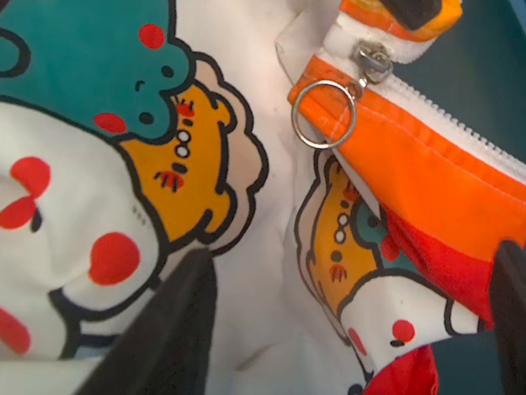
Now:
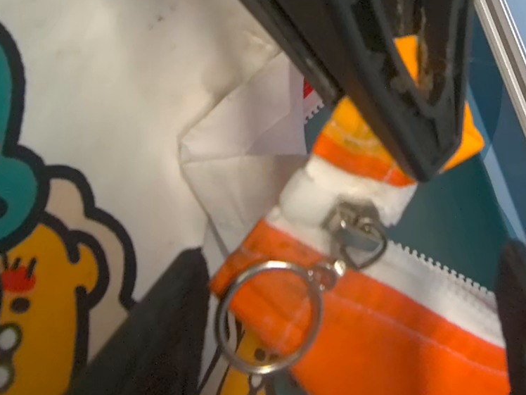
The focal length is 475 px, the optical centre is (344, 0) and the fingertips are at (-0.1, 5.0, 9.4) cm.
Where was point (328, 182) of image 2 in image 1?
[351, 29]
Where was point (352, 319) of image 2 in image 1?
[378, 123]
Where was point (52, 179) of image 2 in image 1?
[197, 60]
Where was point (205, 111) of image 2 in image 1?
[290, 22]
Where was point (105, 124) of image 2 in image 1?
[225, 28]
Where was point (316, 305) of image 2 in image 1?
[351, 109]
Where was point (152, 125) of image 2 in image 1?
[256, 32]
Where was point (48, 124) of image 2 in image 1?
[191, 26]
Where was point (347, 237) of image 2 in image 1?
[366, 63]
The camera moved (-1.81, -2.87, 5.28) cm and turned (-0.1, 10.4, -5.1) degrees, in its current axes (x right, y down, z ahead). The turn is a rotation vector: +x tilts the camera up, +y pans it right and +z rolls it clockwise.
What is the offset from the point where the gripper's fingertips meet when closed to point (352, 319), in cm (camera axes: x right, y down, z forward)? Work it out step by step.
Same point in image 1: (378, 123)
Lens distortion: small
Corrected for the turn = (378, 123) rotated by (0.1, -10.4, 5.1) degrees = (280, 121)
Disparity in y = 121 - 319 = -198 px
Pixels from centre = 121 - 0 = 121 px
Depth = (focal length * move down - pixels from centre * move ahead) / disparity = (475 * (-2.87) - 121 * 5.28) / (-198) = (-1363.25 - 638.88) / (-198) = -2002.13 / (-198) = 10.1 cm
Right of the camera ≈ 0.2 cm
Down from the camera ≈ 6.4 cm
Offset = (right, down, depth) - fingertips = (0.2, 6.4, 10.1) - (-0.1, 5.0, 9.4) = (0.3, 1.4, 0.7) cm
Between the fingers? maybe
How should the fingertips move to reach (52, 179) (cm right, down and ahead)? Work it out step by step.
Same point in image 1: (197, 60)
Lens distortion: small
Corrected for the turn = (197, 60) rotated by (0.1, -10.4, 5.1) degrees = (91, 45)
Disparity in y = 45 - 179 = -134 px
Pixels from centre = 45 - 0 = 45 px
Depth = (focal length * move down - pixels from centre * move ahead) / disparity = (475 * (-2.87) - 45 * 5.28) / (-134) = (-1363.25 - 237.6) / (-134) = -1600.85 / (-134) = 11.9 cm
Right of the camera ≈ -7.4 cm
Down from the camera ≈ 4.2 cm
Offset = (right, down, depth) - fingertips = (-7.4, 4.2, 11.9) - (-0.1, 5.0, 9.4) = (-7.3, -0.8, 2.5) cm
Between the fingers? no
